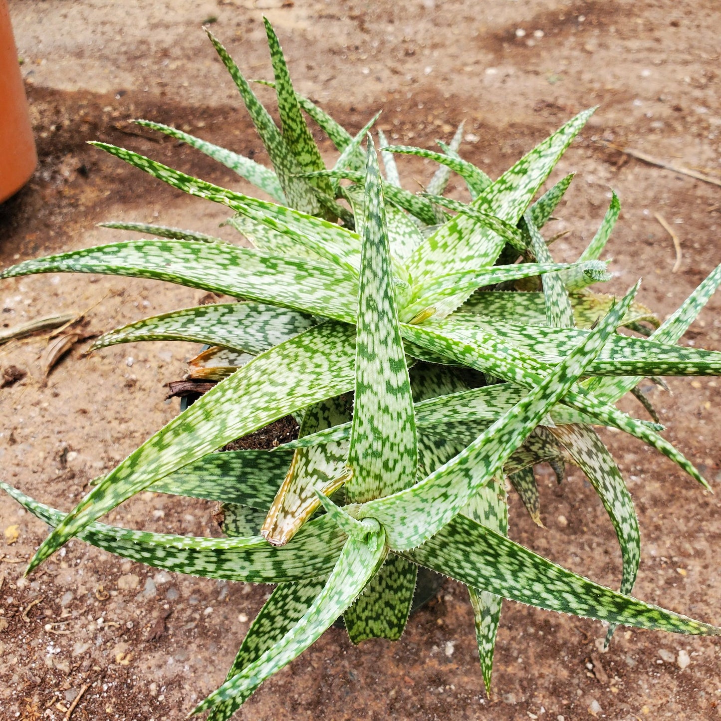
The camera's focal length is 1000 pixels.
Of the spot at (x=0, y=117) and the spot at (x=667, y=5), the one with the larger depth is the spot at (x=667, y=5).
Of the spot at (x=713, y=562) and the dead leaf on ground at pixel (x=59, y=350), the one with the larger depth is the dead leaf on ground at pixel (x=59, y=350).
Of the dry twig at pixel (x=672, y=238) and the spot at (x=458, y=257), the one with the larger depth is the dry twig at pixel (x=672, y=238).
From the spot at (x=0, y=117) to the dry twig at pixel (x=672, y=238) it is 50.6 centimeters.
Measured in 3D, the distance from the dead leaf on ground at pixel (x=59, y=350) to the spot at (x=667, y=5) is 70.9 centimeters.
